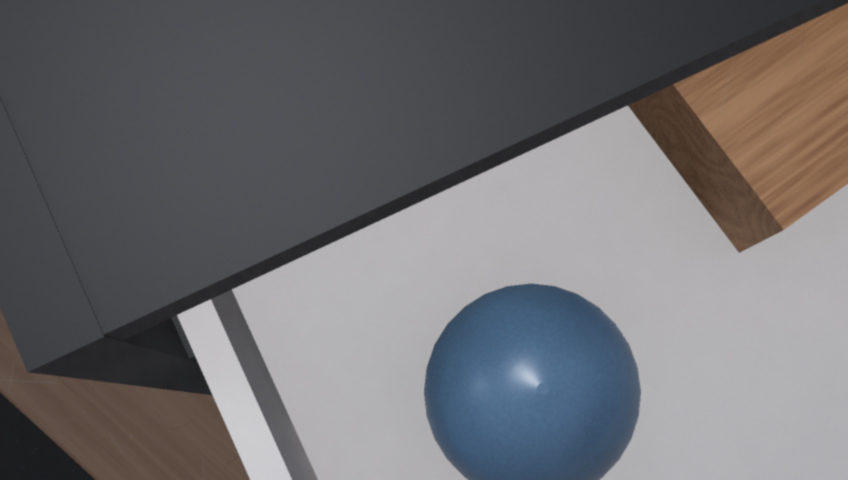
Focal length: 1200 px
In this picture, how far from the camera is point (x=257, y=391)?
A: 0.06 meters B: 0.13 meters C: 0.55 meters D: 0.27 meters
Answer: D
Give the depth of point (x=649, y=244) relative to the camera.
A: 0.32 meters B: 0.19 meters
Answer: A
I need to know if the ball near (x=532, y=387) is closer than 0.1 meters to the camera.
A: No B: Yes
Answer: A
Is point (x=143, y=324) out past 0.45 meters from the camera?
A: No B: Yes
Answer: A
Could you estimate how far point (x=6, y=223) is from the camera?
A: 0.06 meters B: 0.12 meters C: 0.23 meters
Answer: C
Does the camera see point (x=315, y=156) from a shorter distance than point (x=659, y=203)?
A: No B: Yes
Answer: B
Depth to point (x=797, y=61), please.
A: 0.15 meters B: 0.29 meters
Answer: B
